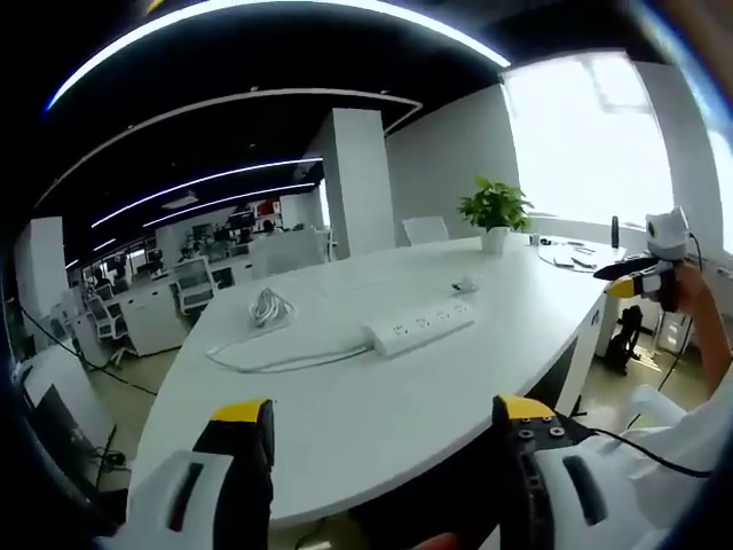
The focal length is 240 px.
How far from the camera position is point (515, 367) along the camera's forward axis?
29.3cm

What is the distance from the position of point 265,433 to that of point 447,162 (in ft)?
11.282

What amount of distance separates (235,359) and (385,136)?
4492 millimetres

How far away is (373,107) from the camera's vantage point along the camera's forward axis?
276.5 centimetres

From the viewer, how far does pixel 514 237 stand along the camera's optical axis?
4.986 feet

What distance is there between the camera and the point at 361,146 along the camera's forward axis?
2.795 m

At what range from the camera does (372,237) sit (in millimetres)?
3195

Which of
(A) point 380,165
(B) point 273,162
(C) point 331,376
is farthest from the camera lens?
(B) point 273,162

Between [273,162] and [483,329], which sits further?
[273,162]

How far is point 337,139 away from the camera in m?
2.642

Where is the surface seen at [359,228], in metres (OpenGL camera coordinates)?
(-0.239, 0.775, -3.086)

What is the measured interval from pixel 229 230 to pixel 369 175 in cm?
354.2

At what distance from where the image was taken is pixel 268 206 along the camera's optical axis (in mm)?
4831

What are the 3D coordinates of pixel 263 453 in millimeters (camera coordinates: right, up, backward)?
(-40, -58, -63)

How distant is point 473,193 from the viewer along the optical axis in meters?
2.668

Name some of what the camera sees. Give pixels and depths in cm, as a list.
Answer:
- white desk (377,401): 28.0 cm
- power strip (419,329): 40.6 cm

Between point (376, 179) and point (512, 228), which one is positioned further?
point (376, 179)

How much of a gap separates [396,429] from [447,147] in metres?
3.389
